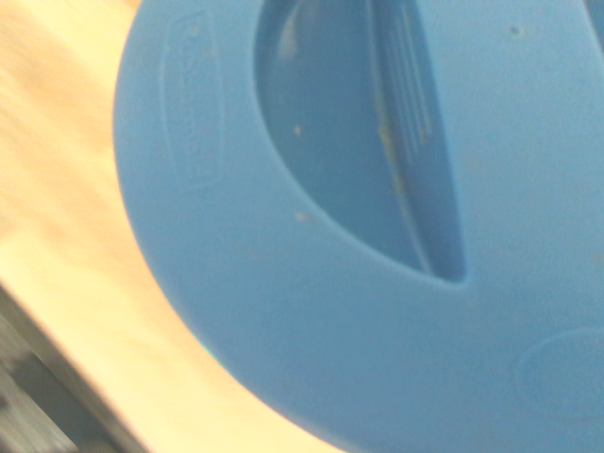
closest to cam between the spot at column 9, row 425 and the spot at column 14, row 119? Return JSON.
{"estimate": "spot at column 14, row 119"}
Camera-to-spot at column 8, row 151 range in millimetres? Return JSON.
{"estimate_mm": 409}
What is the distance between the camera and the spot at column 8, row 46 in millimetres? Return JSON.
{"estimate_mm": 426}
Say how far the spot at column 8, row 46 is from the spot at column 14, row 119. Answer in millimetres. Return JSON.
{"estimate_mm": 59}
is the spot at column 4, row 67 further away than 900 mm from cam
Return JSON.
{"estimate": false}
